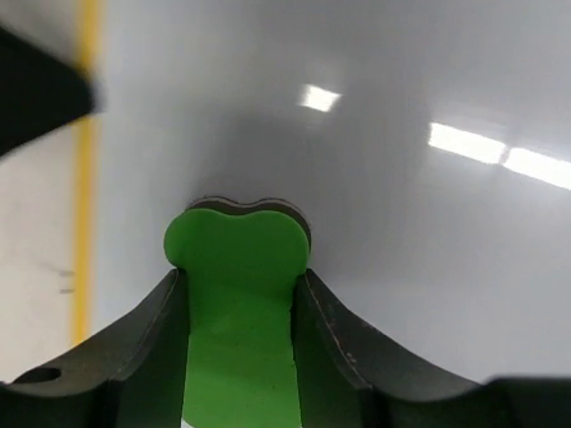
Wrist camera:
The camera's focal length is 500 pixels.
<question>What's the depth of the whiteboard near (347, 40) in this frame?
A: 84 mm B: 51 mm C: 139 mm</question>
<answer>C</answer>
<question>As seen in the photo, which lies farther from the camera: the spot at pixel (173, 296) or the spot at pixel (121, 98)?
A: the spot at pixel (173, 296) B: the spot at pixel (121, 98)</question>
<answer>B</answer>
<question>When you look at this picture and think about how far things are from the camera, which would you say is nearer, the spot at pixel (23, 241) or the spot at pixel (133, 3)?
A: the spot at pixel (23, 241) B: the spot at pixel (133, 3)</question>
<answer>B</answer>
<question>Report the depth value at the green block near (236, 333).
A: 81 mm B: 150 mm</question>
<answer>B</answer>
